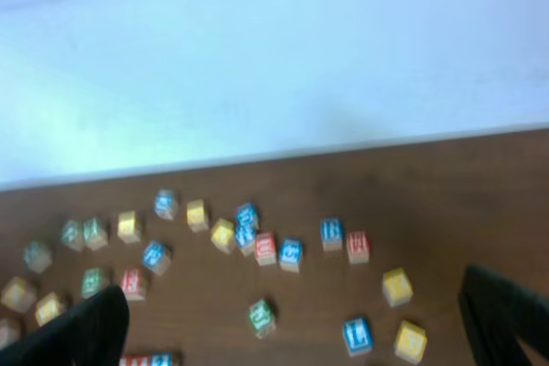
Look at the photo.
In this wrist-cam shot, is the block at (411,341) on the left or the right side of the fingers? Tell me briefly.

Right!

How much more must the gripper move forward for its fingers to be level with the block at (411,341), in inches? Roughly is fine. Tell me briefly.

9 inches in the pointing direction.

vertical gripper-frame offset to the block at (411,341), in inches? Roughly is fine. Tell me briefly.

11 inches down relative to the gripper axis.

